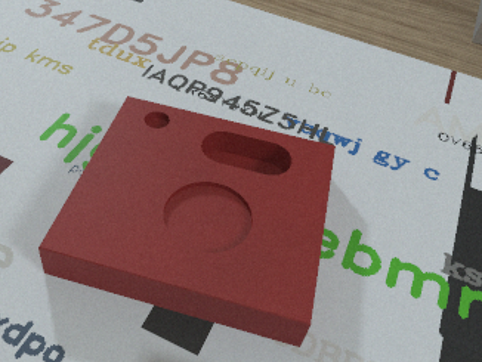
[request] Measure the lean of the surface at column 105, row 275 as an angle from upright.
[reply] 0 deg.
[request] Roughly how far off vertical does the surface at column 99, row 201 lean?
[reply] 90 deg.
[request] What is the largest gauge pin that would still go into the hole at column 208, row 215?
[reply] 4.1 cm.
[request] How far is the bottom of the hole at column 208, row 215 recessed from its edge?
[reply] 0.3 cm.
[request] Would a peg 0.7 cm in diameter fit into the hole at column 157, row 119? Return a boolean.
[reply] True
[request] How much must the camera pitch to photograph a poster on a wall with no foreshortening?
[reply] 47 deg.
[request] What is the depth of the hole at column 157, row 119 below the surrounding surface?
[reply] 0.5 cm.
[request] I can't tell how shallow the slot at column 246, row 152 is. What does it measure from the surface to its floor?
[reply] 1.5 cm.
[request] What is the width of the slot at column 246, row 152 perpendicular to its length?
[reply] 2.4 cm.
